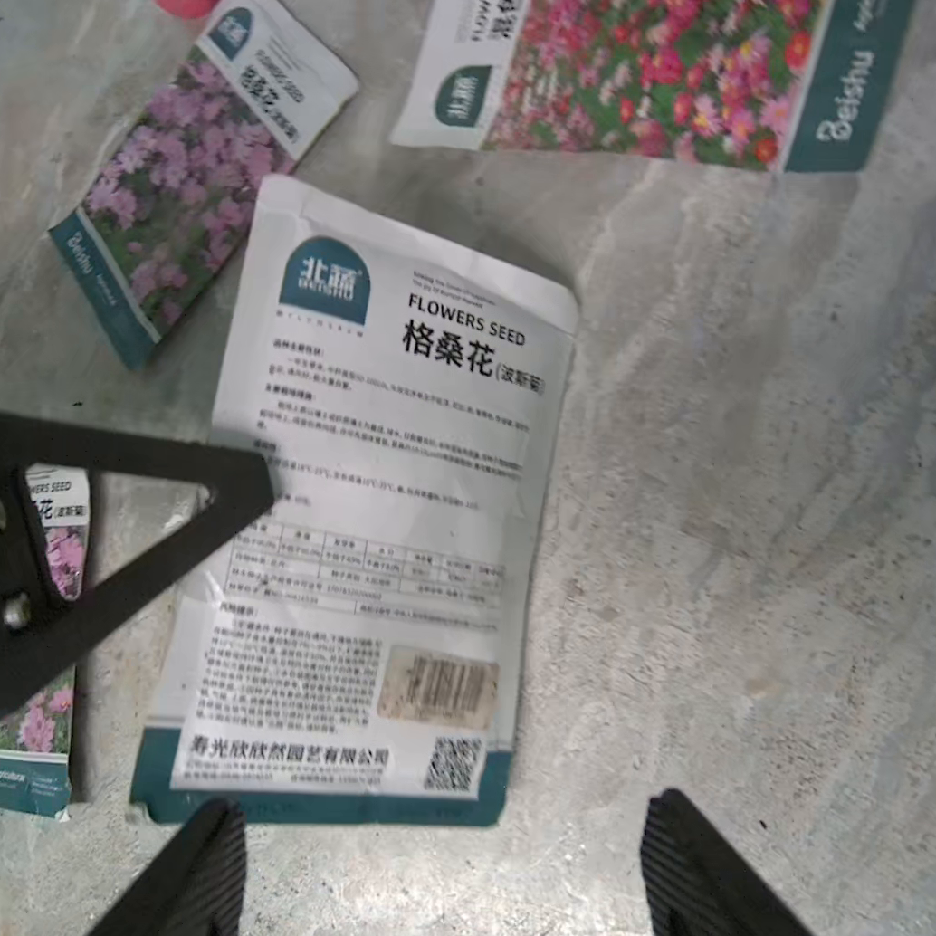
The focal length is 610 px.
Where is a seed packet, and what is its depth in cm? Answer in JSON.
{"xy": [229, 125], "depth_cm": 30.4}
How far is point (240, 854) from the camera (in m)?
0.094
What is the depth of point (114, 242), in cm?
33.1
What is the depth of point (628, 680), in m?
0.196
